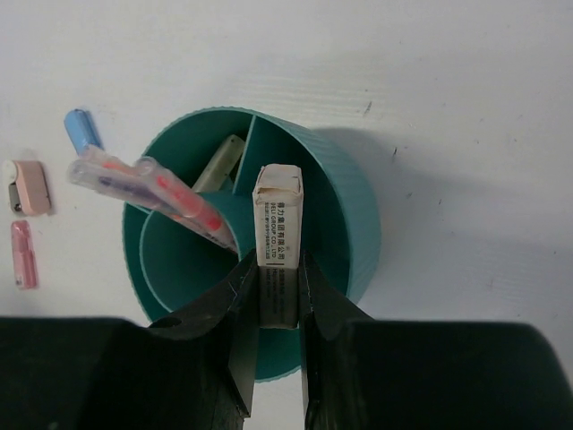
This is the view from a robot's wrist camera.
camera-to-point (449,84) distance	8.6 inches
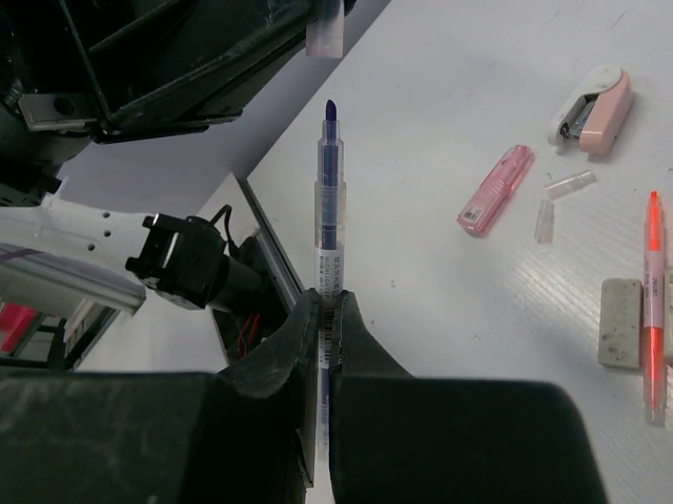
camera-to-point (89,247) distance	15.6 inches
